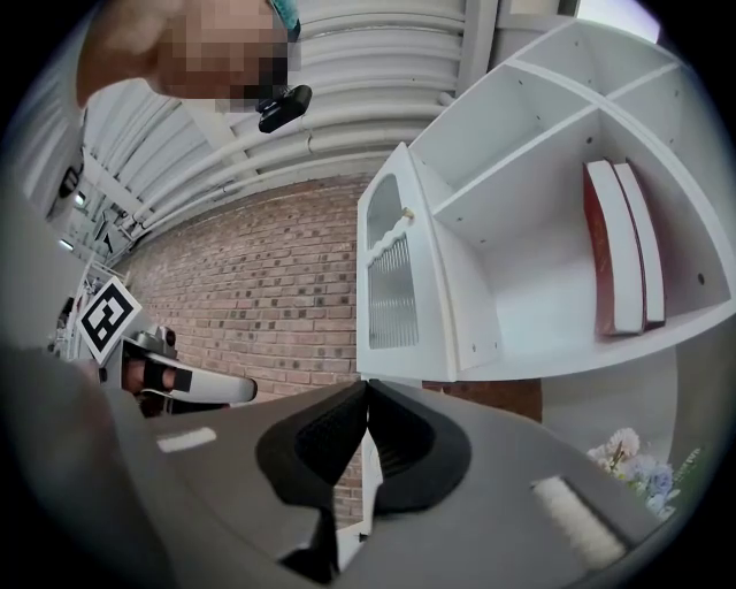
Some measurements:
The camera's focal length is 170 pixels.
**Question:** the depth at the point at (367,364)? (Unit: cm)
**Answer:** 42.2

**Question:** Estimate the distance that separates the point at (397,259) and the point at (330,365). (Unit: cm)
**Answer:** 54.2

**Question:** What is the depth value of the point at (235,189)? (Unit: cm)
**Answer:** 110.9

**Question:** Does the point at (503,316) sit beyond the 20 cm mark from the camera?
**Answer:** Yes

**Question:** Does the point at (397,259) lie farther from the camera than the point at (278,226)?
**Answer:** No

